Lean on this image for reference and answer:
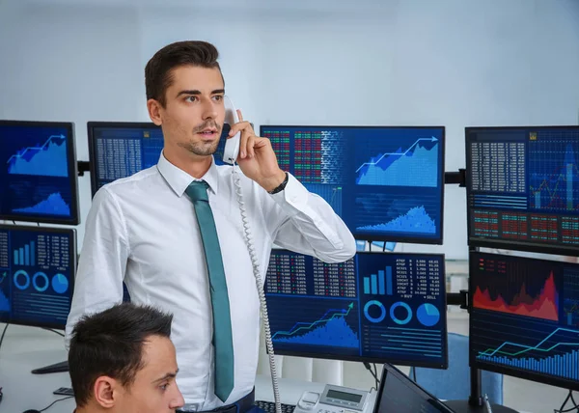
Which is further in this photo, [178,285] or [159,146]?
[159,146]

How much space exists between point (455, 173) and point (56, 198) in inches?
51.4

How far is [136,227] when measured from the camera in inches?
68.1

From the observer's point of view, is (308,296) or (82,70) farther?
(82,70)

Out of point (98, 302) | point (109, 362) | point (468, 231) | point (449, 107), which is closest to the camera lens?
point (109, 362)

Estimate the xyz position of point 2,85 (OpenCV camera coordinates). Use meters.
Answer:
(-1.95, -0.82, 4.84)

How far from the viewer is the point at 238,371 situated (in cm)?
179

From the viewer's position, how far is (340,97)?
4.37 metres

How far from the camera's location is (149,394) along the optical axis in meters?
1.35

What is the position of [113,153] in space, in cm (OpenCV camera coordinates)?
(-56, -17, 228)

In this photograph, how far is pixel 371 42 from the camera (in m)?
4.29

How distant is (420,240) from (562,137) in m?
0.48

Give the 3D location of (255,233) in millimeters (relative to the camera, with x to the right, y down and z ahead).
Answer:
(-89, 69, 1840)

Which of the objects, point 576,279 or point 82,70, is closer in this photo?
point 576,279

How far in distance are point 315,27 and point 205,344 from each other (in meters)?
3.02

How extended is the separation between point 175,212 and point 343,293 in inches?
24.7

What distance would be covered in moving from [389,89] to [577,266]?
103 inches

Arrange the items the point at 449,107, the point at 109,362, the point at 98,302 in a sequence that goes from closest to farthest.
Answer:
the point at 109,362, the point at 98,302, the point at 449,107

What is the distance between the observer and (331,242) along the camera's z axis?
1.80 metres

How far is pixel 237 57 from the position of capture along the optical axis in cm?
450

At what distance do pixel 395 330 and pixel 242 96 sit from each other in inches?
107

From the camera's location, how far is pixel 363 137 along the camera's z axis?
2031 millimetres

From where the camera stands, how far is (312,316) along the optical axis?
217 cm
